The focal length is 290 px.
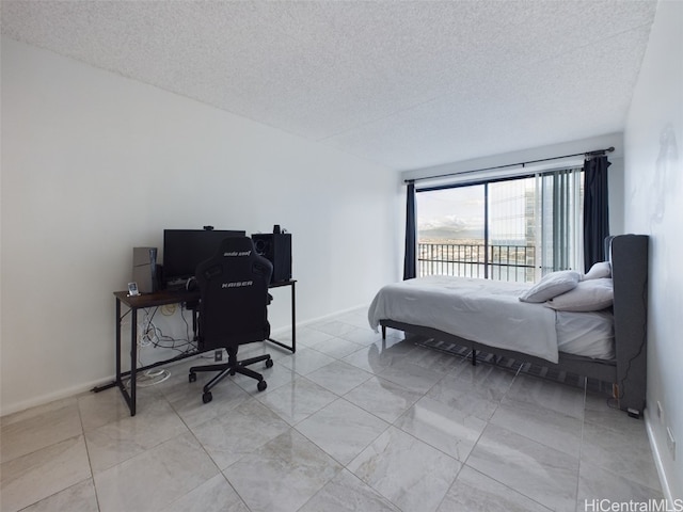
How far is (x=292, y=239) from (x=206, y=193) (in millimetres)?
1170

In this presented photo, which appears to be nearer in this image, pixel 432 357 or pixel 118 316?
pixel 118 316

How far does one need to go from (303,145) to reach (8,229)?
2.89 meters

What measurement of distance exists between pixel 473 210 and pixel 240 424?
192 inches

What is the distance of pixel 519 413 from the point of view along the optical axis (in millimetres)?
1948

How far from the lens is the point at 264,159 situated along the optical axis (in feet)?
11.1

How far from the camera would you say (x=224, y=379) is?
2.42 meters

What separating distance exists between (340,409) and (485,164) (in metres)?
4.31

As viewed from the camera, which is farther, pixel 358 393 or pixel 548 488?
pixel 358 393

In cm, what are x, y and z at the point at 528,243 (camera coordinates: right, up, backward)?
(285, 19, -436)

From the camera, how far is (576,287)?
2.27 metres

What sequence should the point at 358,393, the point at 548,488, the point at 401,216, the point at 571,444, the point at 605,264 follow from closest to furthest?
the point at 548,488, the point at 571,444, the point at 358,393, the point at 605,264, the point at 401,216

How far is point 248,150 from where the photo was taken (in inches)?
127

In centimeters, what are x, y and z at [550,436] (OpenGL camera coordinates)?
(125, -108, -171)

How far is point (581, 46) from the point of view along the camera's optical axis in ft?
6.52

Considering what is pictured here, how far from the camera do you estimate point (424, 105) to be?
2.88 meters

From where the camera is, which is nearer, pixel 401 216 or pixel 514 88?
pixel 514 88

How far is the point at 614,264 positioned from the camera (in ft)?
6.31

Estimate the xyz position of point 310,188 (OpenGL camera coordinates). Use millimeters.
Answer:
(-430, 925, -3912)

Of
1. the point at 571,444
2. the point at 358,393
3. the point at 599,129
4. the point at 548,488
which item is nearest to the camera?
the point at 548,488

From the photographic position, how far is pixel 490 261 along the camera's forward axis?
5.07 m

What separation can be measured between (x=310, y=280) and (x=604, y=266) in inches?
125

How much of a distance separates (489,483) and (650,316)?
1440mm
